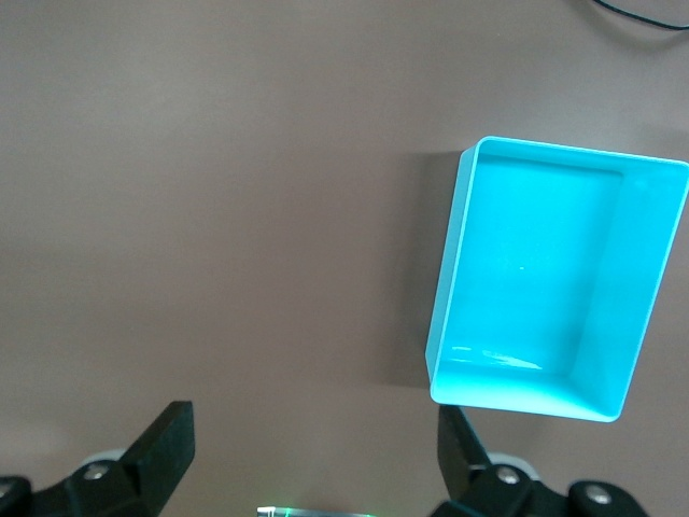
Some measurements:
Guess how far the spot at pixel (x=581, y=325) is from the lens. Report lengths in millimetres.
598 mm
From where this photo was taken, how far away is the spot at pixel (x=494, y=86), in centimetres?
52.8 cm
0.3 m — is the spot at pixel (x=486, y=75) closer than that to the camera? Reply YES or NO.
NO
